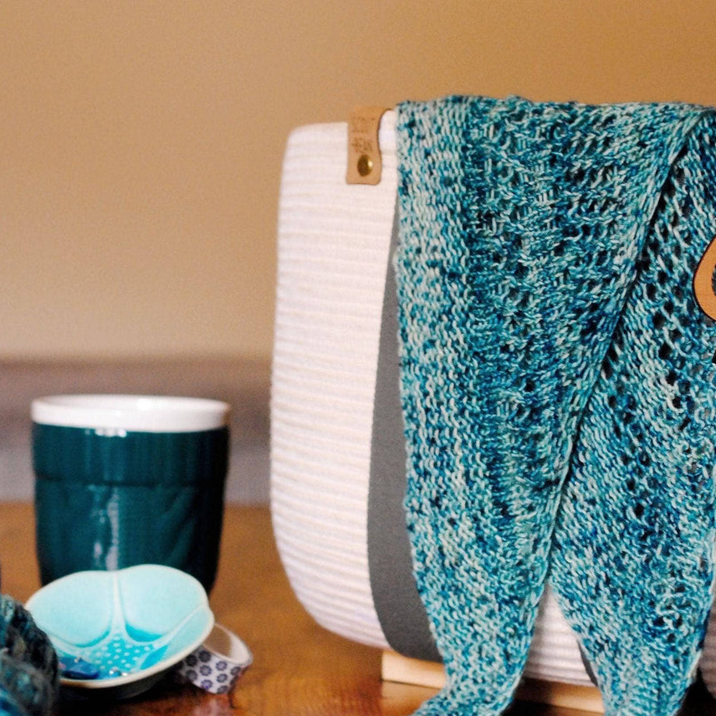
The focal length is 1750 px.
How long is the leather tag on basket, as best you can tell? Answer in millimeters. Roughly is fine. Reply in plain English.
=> Maybe 33 millimeters.
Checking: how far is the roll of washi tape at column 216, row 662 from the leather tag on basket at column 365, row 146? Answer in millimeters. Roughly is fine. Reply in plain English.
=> 241 millimeters or so.
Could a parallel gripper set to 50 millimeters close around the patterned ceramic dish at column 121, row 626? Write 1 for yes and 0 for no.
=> 0
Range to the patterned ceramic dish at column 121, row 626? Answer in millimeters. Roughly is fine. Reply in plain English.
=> 793 millimeters.
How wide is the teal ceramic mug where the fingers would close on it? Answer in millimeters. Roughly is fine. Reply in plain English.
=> Just about 93 millimeters.
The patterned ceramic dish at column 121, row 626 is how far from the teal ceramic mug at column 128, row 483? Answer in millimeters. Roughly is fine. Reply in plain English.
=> They're about 82 millimeters apart.
